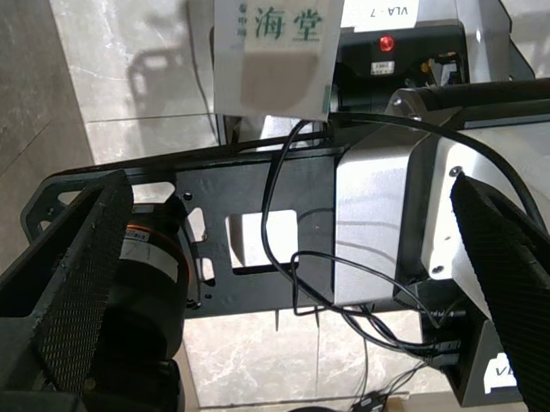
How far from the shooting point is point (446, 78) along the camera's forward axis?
2.723ft

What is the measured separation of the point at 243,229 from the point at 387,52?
562 millimetres

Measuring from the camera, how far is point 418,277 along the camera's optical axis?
408mm

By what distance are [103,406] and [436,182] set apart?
27.1 cm

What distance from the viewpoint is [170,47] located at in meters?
0.973

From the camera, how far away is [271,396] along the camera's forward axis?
173.0cm

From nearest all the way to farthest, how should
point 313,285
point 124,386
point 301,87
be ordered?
point 301,87 < point 124,386 < point 313,285

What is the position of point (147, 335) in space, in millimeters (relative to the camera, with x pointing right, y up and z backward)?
(-76, -77, -258)

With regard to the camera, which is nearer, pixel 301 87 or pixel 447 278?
pixel 301 87

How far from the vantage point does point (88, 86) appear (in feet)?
3.308

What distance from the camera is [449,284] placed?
39.8cm

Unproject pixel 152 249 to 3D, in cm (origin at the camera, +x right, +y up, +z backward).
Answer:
(-8.4, -3.0, -29.7)

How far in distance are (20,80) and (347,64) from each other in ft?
1.904

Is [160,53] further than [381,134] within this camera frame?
Yes

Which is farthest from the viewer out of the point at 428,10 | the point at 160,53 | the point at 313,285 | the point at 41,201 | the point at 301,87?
the point at 160,53

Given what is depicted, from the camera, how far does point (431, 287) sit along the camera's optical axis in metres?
0.405

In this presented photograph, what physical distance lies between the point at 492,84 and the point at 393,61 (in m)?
0.364

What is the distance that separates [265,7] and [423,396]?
1.915 m

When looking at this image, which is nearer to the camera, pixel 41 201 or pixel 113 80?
pixel 41 201

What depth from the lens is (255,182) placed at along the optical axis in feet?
1.051

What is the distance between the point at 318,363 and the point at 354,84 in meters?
1.151

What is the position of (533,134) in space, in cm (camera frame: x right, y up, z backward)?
(18.5, 5.1, -32.0)

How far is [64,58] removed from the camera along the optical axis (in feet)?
3.144
